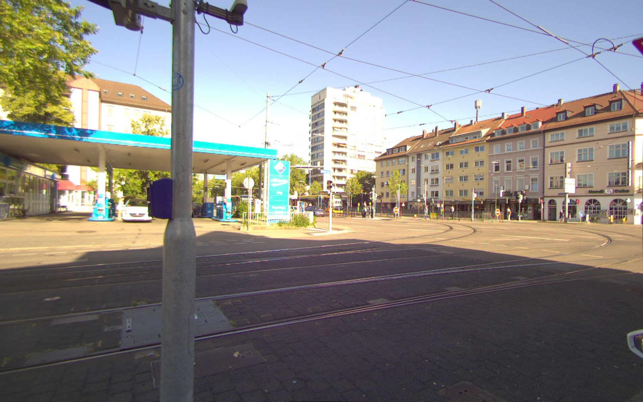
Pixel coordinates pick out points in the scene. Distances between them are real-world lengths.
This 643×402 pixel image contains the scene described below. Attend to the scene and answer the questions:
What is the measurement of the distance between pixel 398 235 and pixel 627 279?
8694mm

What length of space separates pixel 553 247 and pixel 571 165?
166ft

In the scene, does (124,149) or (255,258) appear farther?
(124,149)

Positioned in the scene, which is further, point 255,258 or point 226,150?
point 226,150

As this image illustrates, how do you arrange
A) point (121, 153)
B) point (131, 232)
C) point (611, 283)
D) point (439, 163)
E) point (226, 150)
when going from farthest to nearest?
point (439, 163), point (121, 153), point (226, 150), point (131, 232), point (611, 283)

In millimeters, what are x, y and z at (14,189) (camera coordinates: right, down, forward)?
(-22599, -978, 24107)

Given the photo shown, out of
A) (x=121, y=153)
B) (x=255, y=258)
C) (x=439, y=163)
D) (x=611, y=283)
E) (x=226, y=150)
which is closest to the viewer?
(x=611, y=283)

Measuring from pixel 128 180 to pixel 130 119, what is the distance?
908 centimetres

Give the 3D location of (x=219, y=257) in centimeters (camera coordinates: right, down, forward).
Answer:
(-257, 129, 811)

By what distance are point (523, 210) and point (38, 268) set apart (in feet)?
215

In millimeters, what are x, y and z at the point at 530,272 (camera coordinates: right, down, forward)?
(4374, 1392, 6964)

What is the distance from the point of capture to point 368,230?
1792cm

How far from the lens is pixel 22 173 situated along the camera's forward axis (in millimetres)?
25871

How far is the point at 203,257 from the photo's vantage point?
8.10 m

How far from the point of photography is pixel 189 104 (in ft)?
5.41

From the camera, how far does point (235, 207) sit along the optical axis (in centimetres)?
3542

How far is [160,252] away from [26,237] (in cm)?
764

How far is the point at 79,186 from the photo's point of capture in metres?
45.4

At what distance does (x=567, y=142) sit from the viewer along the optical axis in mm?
51708

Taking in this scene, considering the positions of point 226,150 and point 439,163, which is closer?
point 226,150

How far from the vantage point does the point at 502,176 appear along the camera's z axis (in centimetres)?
6072

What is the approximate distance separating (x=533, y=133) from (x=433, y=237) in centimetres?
5382

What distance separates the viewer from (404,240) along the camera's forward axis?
1267 cm
